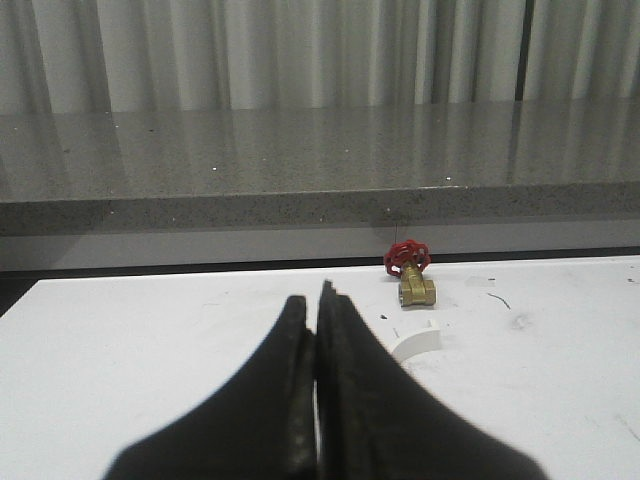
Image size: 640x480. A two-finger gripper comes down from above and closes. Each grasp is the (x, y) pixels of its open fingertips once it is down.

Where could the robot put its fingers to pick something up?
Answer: [[376, 266], [434, 270]]

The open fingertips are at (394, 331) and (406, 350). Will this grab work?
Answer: No

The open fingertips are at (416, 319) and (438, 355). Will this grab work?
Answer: Yes

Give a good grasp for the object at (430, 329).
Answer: [[420, 327], [432, 346]]

